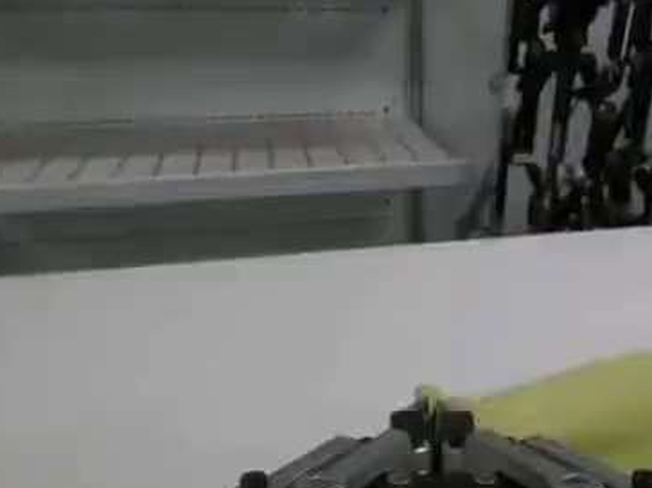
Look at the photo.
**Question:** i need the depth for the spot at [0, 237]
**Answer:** 48.9 inches

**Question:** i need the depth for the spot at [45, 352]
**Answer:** 14.5 inches

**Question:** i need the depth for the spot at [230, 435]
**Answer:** 11.5 inches

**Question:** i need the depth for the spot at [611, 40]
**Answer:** 36.4 inches

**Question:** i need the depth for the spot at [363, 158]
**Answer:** 38.8 inches

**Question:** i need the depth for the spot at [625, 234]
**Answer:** 19.9 inches

